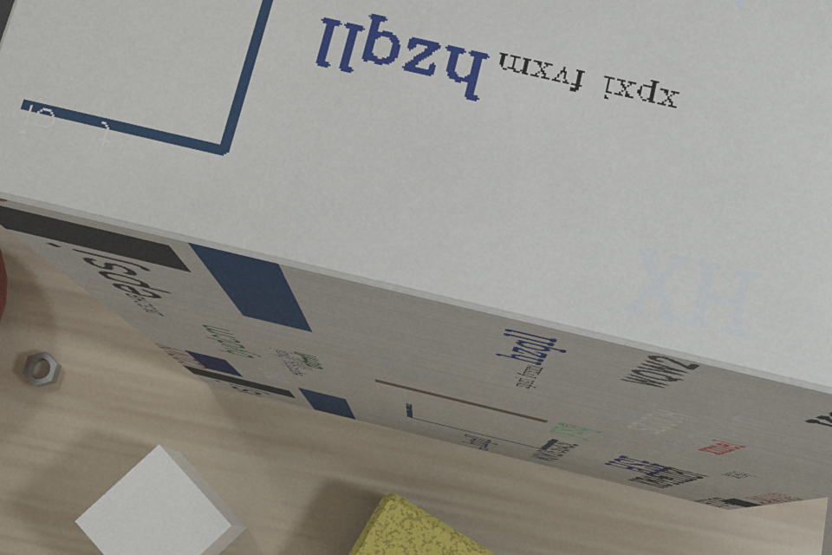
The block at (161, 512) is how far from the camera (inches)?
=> 13.1 inches.
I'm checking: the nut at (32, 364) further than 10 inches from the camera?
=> Yes.
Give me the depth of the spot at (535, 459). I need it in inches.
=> 13.9 inches.
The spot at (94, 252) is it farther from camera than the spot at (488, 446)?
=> No.
